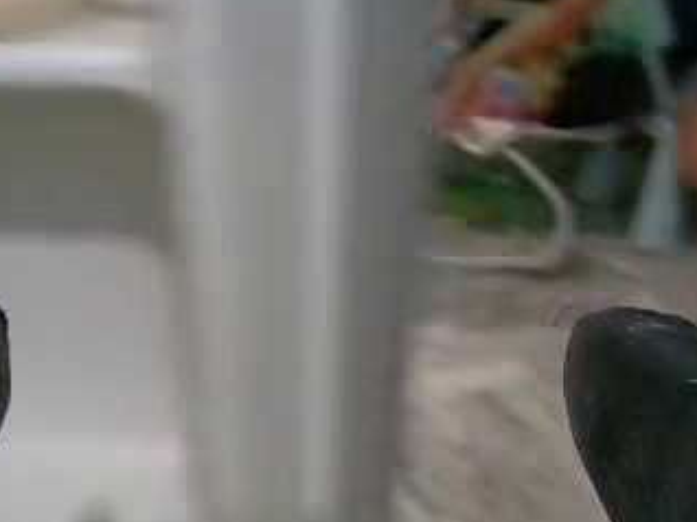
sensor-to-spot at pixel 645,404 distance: 89 mm
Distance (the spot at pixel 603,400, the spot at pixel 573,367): 15 mm
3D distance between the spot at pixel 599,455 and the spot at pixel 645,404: 14 mm
